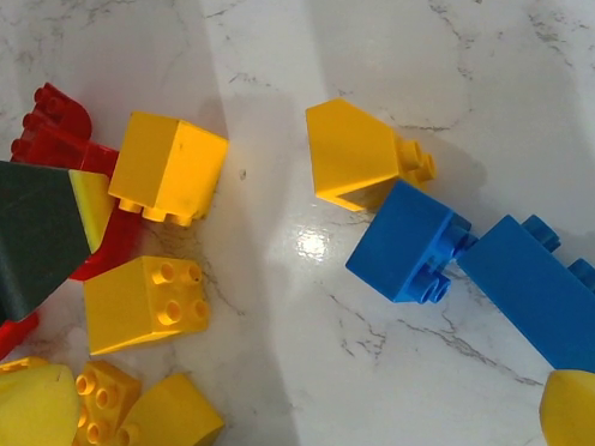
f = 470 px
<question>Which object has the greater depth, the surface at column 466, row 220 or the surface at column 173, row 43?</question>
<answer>The surface at column 173, row 43 is the more distant one.</answer>
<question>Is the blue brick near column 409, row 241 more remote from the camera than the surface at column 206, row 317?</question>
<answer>nope</answer>
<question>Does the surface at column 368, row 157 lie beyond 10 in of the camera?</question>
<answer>nope</answer>
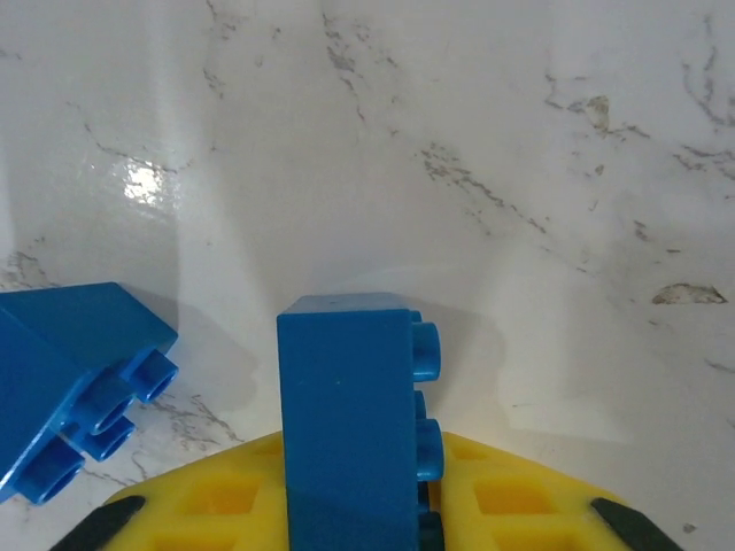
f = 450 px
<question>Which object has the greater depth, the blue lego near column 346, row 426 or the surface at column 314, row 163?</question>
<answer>The surface at column 314, row 163 is the more distant one.</answer>
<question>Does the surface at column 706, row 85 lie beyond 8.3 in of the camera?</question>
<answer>nope</answer>
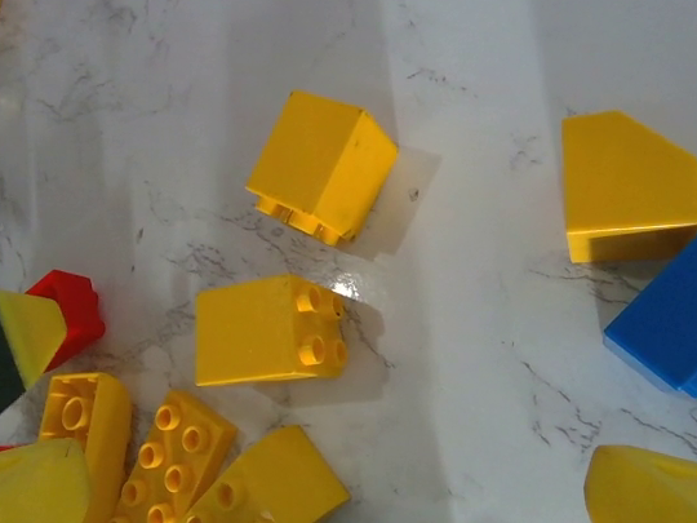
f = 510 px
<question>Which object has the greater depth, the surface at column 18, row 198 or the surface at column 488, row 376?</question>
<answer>The surface at column 18, row 198 is the more distant one.</answer>
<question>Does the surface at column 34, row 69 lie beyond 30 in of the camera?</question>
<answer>nope</answer>
